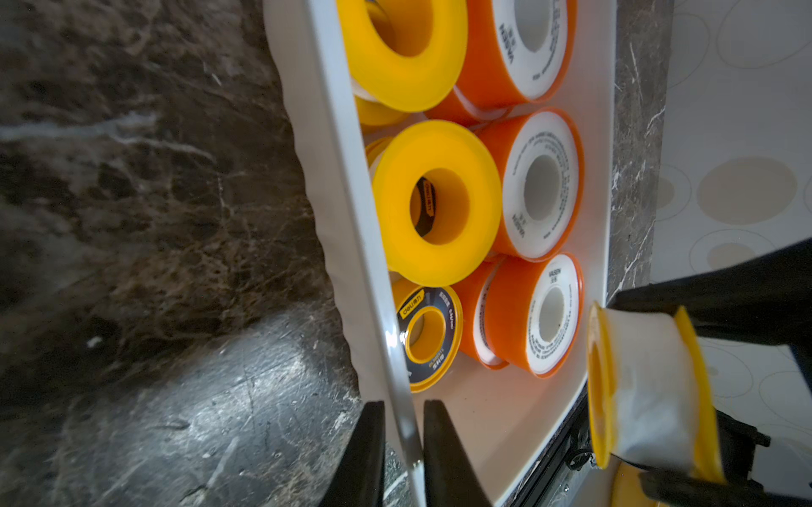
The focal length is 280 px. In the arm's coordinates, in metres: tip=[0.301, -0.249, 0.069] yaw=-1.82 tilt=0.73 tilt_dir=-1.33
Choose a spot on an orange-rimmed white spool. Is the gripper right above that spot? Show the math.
Orange-rimmed white spool: pixel (528, 32)
Going straight down, the gripper lands at: (402, 413)
Error right in the picture ~ 0.082 m
Error up in the picture ~ 0.139 m
Picture right, in the arm's axes = (cos(yaw), sin(yaw)) = (cos(-1.82), sin(-1.82)) = (-0.247, -0.969)
Picture up, in the arm's axes = (-sin(yaw), cos(yaw)) = (0.969, -0.247)
Move = error right * picture right + error up * picture up = 0.082 * (-0.247, -0.969) + 0.139 * (0.969, -0.247) = (0.114, -0.114) m
New position = tip + move = (0.301, -0.249) + (0.114, -0.114) = (0.415, -0.363) m
Length of the move = sqrt(0.114**2 + (-0.114)**2) = 0.161 m
Lined up (within 0.02 m)? 0.161 >= 0.02, so no
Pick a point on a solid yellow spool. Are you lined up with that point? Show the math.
Solid yellow spool: pixel (435, 150)
Going straight down, the gripper lands at: (402, 413)
Error right in the picture ~ 0.023 m
Error up in the picture ~ 0.083 m
Picture right, in the arm's axes = (cos(yaw), sin(yaw)) = (cos(-1.82), sin(-1.82)) = (-0.247, -0.969)
Picture up, in the arm's axes = (-sin(yaw), cos(yaw)) = (0.969, -0.247)
Move = error right * picture right + error up * picture up = 0.023 * (-0.247, -0.969) + 0.083 * (0.969, -0.247) = (0.075, -0.043) m
New position = tip + move = (0.301, -0.249) + (0.075, -0.043) = (0.376, -0.292) m
Length of the move = sqrt(0.075**2 + (-0.043)**2) = 0.086 m
Lined up (within 0.02 m)? 0.086 >= 0.02, so no
